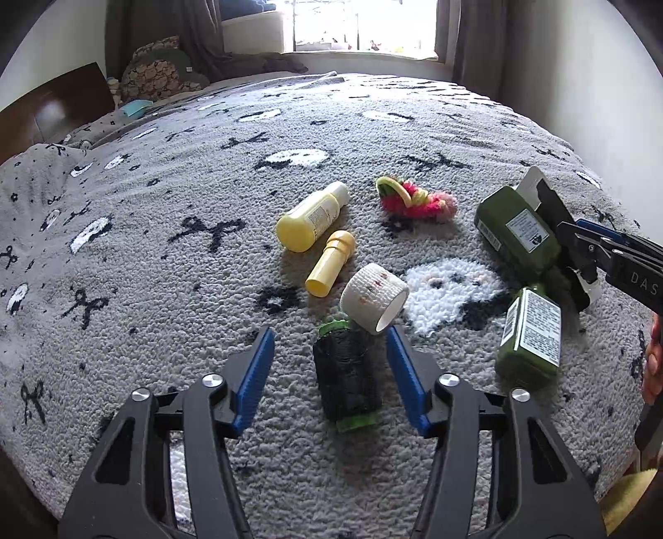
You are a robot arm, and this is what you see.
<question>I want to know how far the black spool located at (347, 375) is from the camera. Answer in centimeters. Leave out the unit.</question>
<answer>10.8</answer>
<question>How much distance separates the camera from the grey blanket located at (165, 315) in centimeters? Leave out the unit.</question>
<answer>15.6</answer>
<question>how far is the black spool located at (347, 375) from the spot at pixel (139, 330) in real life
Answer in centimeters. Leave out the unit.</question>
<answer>15.6</answer>
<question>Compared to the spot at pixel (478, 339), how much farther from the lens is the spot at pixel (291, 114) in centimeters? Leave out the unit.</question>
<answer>29.1</answer>
